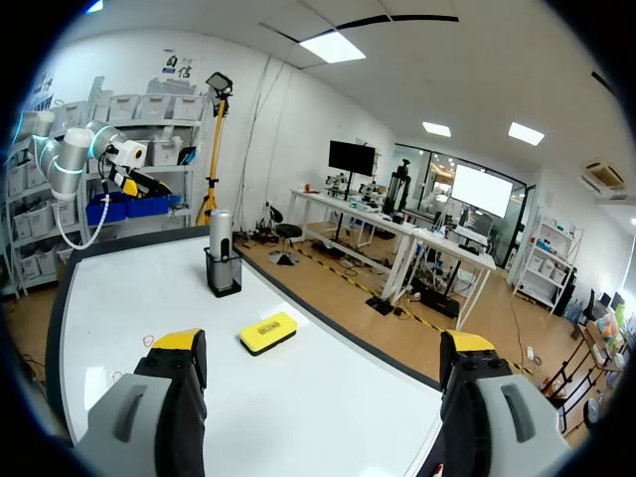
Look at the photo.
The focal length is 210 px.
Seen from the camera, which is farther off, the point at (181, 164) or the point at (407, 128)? point at (407, 128)
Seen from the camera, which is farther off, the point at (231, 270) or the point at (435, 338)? point at (435, 338)
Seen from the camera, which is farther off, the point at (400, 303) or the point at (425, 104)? point at (425, 104)
